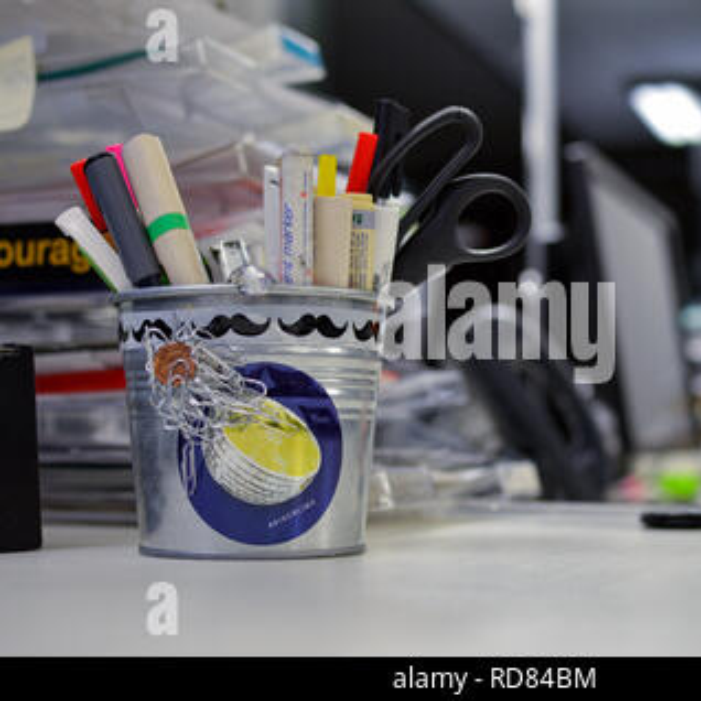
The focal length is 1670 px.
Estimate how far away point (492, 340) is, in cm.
119.0
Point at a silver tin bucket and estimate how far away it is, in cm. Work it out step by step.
Location: (270, 453)
Opposite edges: (247, 294), (256, 556)
Size in the image = sqrt((256 - 247)**2 + (556 - 294)**2) = 262 px
Physical size ~ 10.9 cm
Depth = focal length * physical size / size in the image = 1670 * 10.9 / 262 = 69.5 cm
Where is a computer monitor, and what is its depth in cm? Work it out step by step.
Location: (642, 296)
Opposite edges: (591, 146), (671, 446)
Size in the image = sqrt((671 - 591)**2 + (446 - 146)**2) = 310 px
Physical size ~ 33.3 cm
Depth = focal length * physical size / size in the image = 1670 * 33.3 / 310 = 179.4 cm
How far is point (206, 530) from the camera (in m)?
0.691
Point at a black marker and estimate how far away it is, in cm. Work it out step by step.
Location: (122, 219)
Opposite edges: (95, 155), (151, 285)
Size in the image = sqrt((151 - 95)**2 + (285 - 155)**2) = 142 px
Physical size ~ 5.9 cm
Depth = focal length * physical size / size in the image = 1670 * 5.9 / 142 = 69.4 cm
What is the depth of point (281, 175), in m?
0.697
